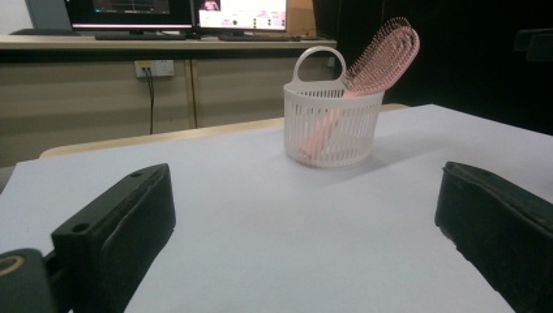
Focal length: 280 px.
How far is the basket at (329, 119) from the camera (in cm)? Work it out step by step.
Actual size ≈ 11.6 cm
Edges: (284, 106), (378, 106)
Apparent size = 378 − 284 = 94 px
Depth = focal length × actual size ÷ apparent size = 280 × 11.6 ÷ 94 = 34.6 cm
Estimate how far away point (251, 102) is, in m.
1.627
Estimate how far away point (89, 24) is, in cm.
144.0
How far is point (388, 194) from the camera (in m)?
0.314
